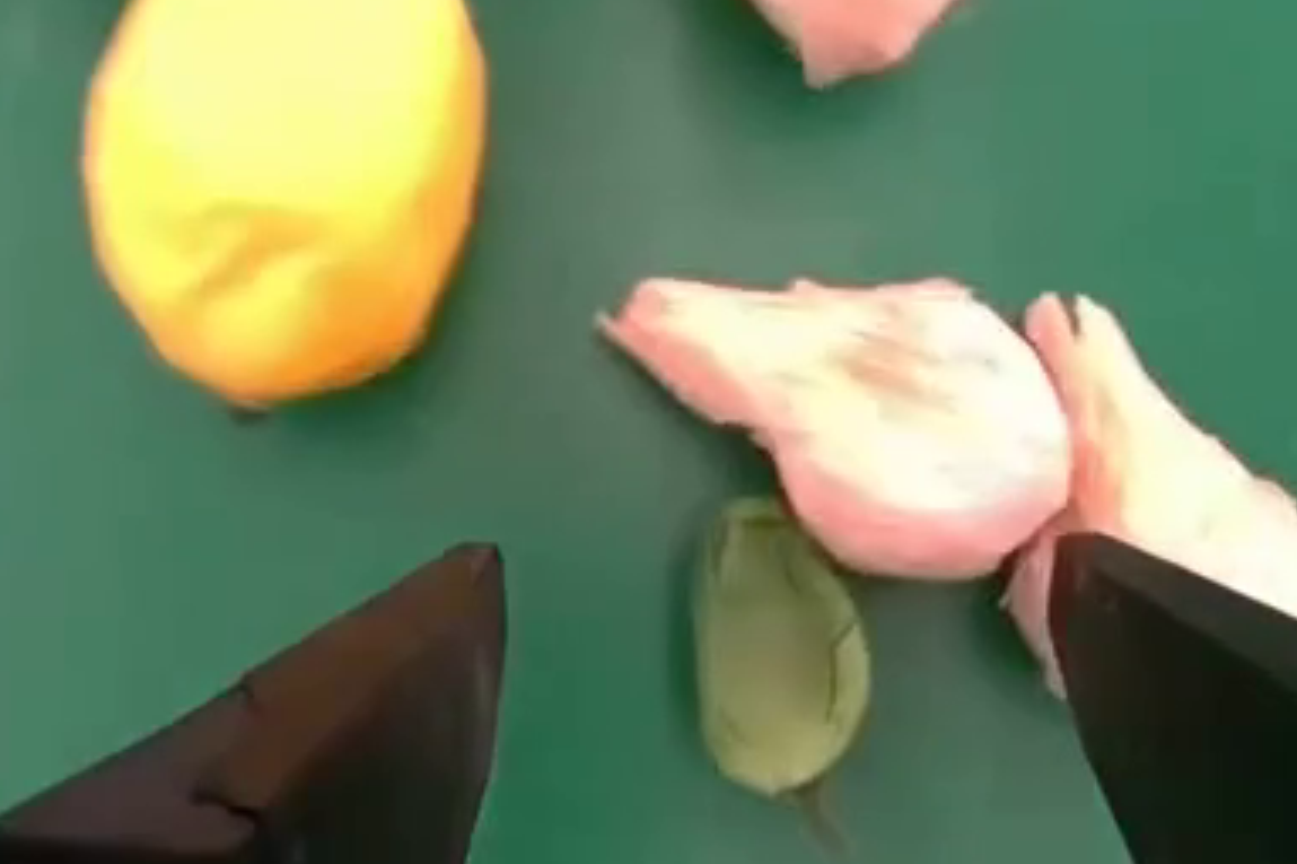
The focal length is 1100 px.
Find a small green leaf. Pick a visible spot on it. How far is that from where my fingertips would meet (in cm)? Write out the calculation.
Where the fingertips would meet: at (757, 603), depth ≈ 10.9 cm
Small green leaf: at (780, 652), depth ≈ 17.0 cm
Ahead = object depth - fingertip depth = 17.0 - 10.9 = 6.1 cm
Right of the fingertips ≈ 1.0 cm
Down from the fingertips ≈ 1.8 cm
Straight-line distance = √(ahead² + right² + down²) = √(6.1² + 1.0² + 1.8²) = 6.4 cm
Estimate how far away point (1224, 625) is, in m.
0.082
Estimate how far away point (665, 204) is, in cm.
19.7
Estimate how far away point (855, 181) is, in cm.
20.1
